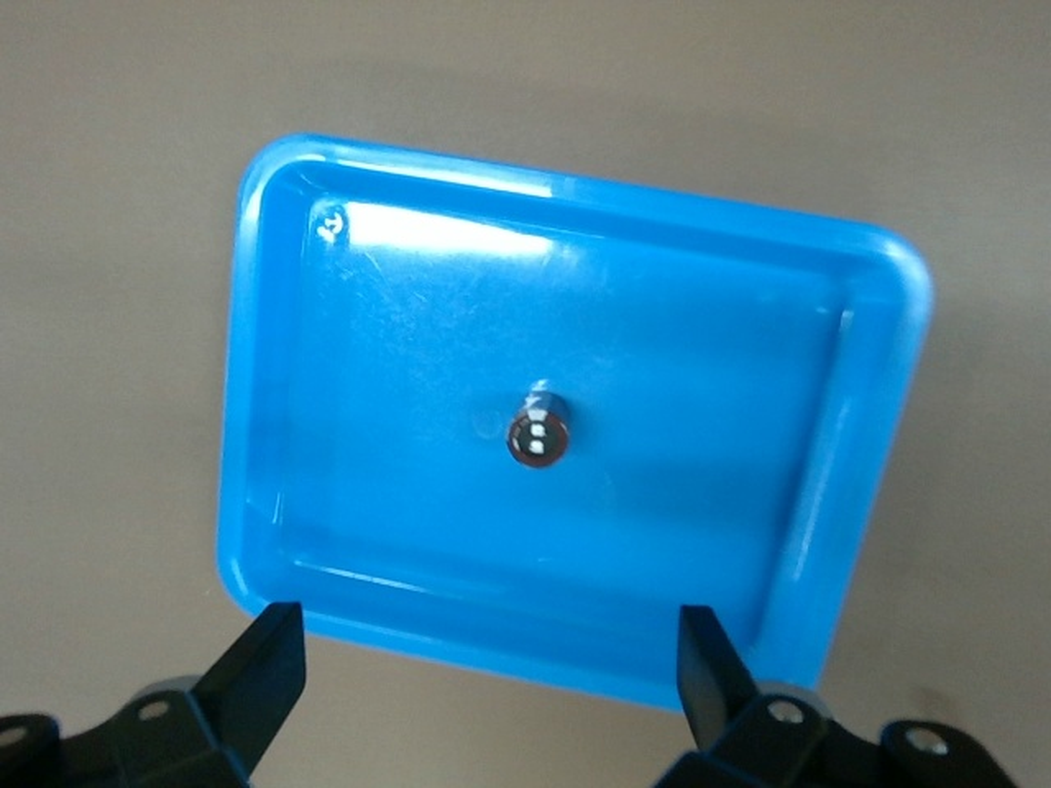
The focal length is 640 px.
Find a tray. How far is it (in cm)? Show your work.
Pixel: (413, 360)
Edges: (227, 378), (877, 484)
Span in pixels = √((877 − 227)² + (484 − 378)²) = 659 px
Actual span ≈ 33.4 cm
Distance = focal length × actual span ÷ span in pixels = 640 × 33.4 ÷ 659 = 32.4 cm
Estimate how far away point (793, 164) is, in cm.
30.9
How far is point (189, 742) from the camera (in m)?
0.10
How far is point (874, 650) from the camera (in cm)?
35.7
